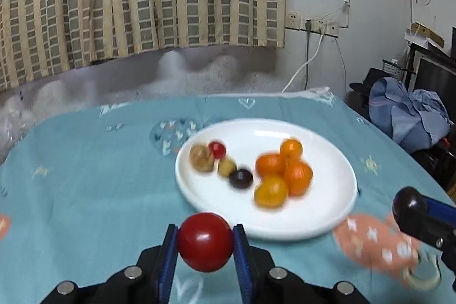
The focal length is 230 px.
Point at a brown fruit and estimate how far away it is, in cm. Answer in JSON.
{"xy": [202, 158], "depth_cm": 30.8}
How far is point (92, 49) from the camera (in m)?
0.682
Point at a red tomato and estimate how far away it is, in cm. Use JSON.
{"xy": [205, 240], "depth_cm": 10.2}
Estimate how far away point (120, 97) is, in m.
0.981
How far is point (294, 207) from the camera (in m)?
0.270
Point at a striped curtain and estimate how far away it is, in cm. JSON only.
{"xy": [130, 5], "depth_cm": 63.8}
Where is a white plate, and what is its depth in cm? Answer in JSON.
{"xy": [334, 203], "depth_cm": 26.0}
